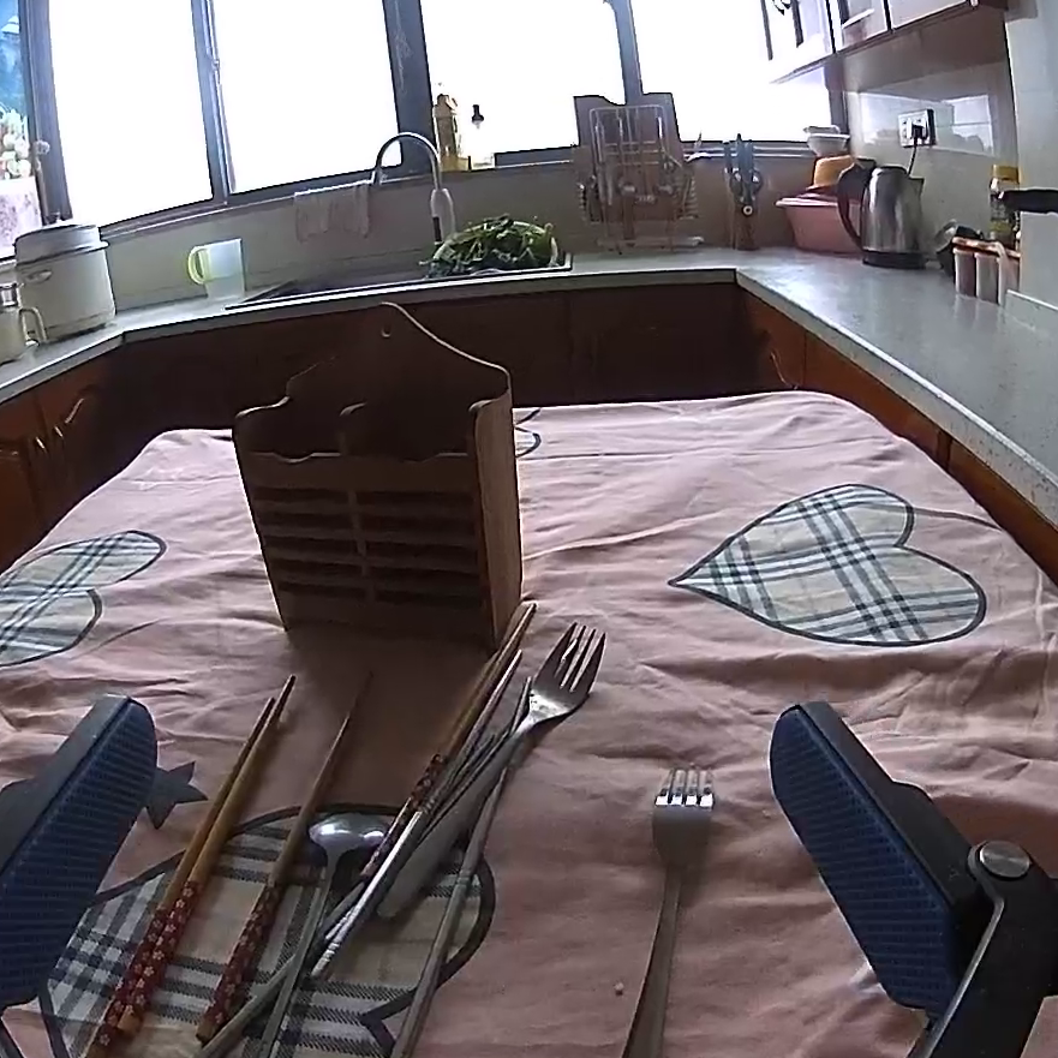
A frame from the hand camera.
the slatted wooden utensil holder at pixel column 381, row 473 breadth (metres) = 0.156
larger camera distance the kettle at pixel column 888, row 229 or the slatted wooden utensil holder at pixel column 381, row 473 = kettle
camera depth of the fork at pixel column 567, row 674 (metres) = 0.372
